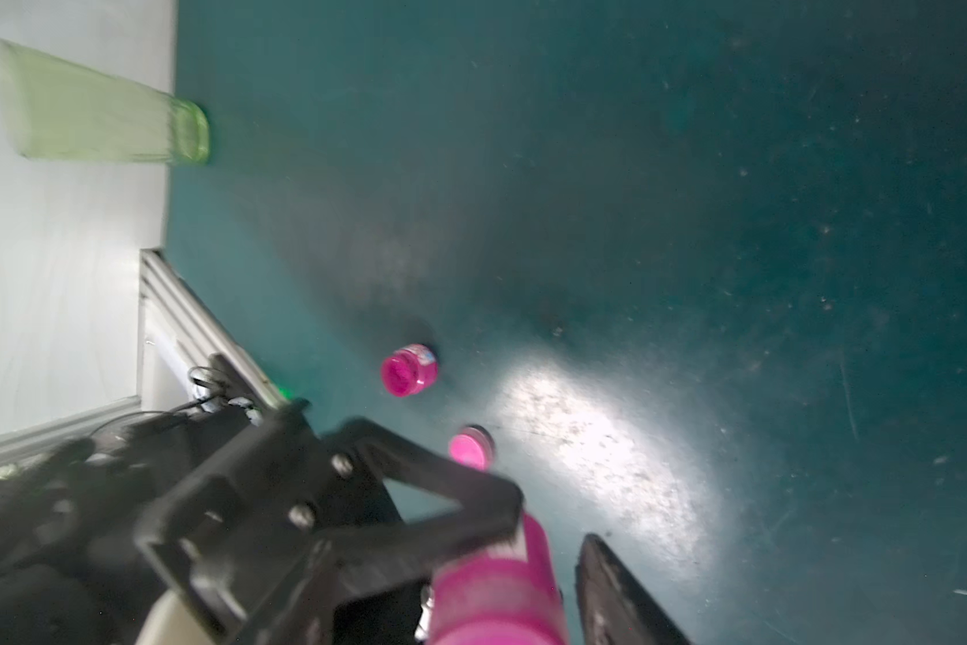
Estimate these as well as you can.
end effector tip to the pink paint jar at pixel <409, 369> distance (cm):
19.9
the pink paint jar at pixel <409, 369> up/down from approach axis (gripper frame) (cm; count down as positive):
6.1
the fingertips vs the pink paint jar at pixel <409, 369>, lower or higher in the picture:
lower
